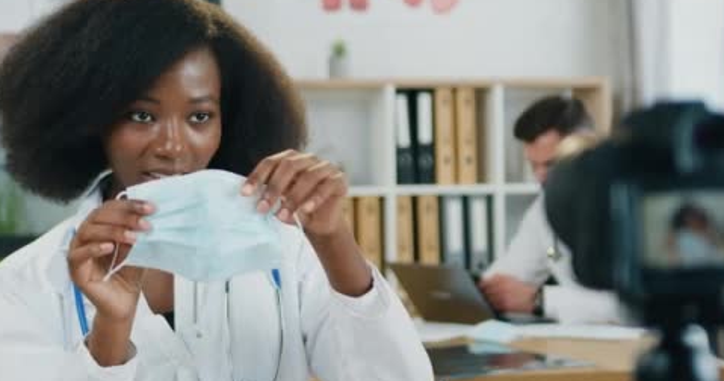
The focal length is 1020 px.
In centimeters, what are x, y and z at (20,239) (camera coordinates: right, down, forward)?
(-105, 15, 311)

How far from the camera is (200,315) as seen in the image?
4.90 ft

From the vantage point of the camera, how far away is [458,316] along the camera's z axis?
2.82 metres

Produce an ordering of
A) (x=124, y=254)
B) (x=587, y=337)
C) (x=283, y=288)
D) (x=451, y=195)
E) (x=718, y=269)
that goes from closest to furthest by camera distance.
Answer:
(x=718, y=269), (x=124, y=254), (x=283, y=288), (x=587, y=337), (x=451, y=195)

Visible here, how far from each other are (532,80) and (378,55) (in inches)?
26.9

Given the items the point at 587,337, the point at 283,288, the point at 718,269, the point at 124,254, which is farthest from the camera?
the point at 587,337

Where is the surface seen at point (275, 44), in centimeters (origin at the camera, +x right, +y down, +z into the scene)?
(-37, -62, 431)

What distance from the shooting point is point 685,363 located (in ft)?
1.94

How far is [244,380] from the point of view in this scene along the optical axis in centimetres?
145

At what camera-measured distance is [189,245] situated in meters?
1.28

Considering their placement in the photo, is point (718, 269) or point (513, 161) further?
point (513, 161)

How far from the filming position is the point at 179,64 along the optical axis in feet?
4.76

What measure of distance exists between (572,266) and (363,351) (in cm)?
83

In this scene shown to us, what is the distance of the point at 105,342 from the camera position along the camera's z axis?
1248mm

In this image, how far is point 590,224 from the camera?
1.87ft

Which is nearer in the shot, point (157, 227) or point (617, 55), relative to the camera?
point (157, 227)

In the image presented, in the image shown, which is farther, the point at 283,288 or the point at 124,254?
the point at 283,288

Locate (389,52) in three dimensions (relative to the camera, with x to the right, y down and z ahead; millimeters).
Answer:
(118, -600, 4411)

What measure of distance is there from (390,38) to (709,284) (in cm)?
392

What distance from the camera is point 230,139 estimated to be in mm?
1682

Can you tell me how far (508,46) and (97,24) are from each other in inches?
127

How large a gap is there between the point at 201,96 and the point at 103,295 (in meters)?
0.36

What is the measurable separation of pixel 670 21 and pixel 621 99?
1.38 ft
